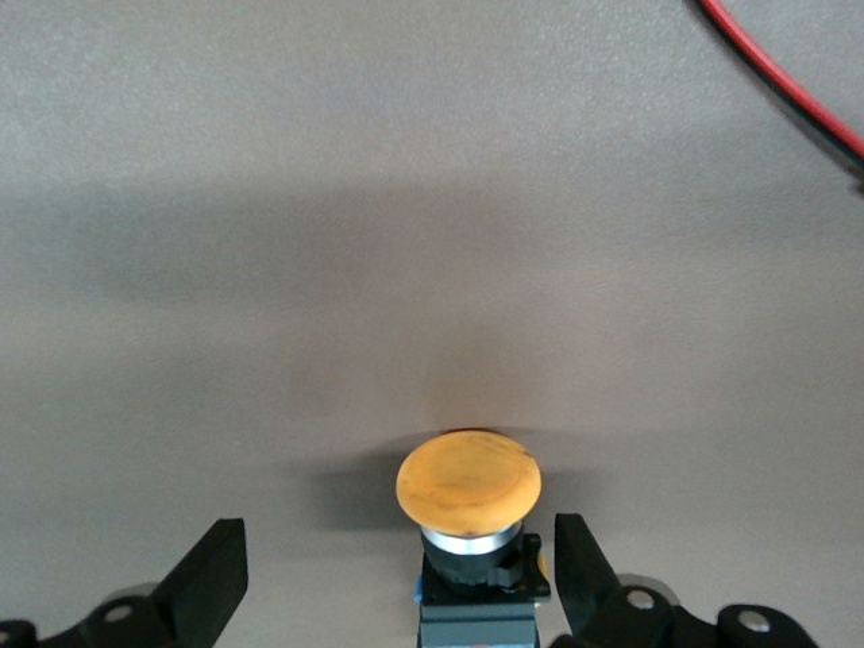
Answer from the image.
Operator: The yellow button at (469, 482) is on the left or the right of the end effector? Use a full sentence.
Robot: With respect to the fingers, the yellow button at (469, 482) is located on the right.
